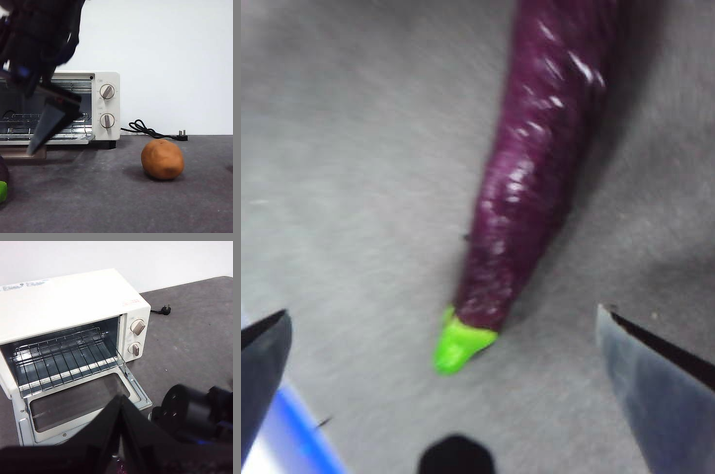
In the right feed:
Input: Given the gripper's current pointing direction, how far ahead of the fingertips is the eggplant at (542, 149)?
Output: 0.036 meters.
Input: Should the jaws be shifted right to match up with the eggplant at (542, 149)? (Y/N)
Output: Y.
